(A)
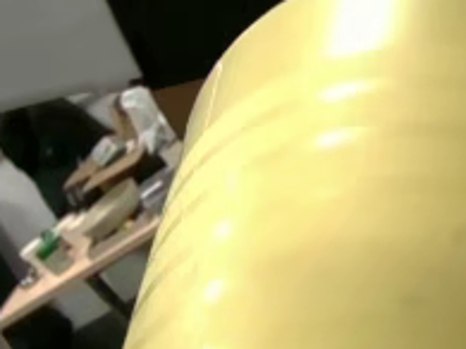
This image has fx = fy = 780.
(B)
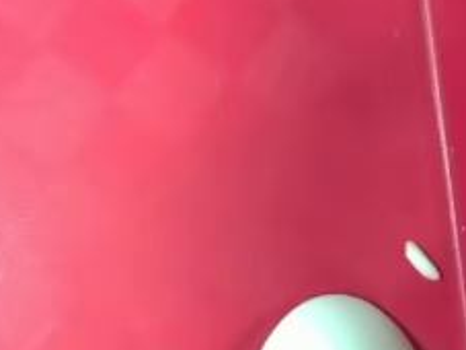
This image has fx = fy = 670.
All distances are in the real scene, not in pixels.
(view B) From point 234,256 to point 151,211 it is 0.014 metres.
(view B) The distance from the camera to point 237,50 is 0.103 metres.
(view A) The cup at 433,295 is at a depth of 0.056 metres.
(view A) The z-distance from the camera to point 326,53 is 0.075 metres.
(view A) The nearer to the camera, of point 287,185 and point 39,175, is point 287,185.
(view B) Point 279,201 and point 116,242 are 0.025 metres apart.
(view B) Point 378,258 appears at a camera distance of 0.099 metres.
